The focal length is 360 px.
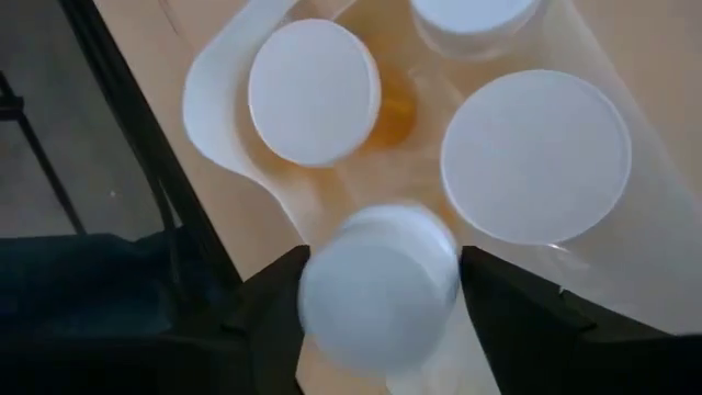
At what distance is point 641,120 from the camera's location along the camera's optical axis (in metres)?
0.139

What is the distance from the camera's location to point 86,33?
0.240 metres

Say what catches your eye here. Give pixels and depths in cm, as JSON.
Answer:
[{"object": "basket", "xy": [210, 108], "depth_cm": 11.6}, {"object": "white pill bottle", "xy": [377, 279], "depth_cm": 8.6}]

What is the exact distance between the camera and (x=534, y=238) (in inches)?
3.65

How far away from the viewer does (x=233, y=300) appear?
7.0cm

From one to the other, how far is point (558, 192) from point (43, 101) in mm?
347

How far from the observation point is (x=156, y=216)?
0.242 m

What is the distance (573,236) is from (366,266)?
2.10 inches

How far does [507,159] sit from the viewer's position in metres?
0.093

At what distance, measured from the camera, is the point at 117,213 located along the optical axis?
255 millimetres

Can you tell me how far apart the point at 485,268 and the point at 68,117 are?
12.18 inches

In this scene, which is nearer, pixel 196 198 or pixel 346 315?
pixel 346 315

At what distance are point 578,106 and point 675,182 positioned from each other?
0.089 m

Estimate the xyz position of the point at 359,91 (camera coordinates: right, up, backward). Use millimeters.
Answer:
(1, 32, -107)

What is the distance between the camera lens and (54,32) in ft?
0.824

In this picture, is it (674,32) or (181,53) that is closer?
(674,32)

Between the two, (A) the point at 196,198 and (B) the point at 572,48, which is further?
(A) the point at 196,198

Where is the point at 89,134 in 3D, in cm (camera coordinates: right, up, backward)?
(-19.3, 4.7, -25.4)
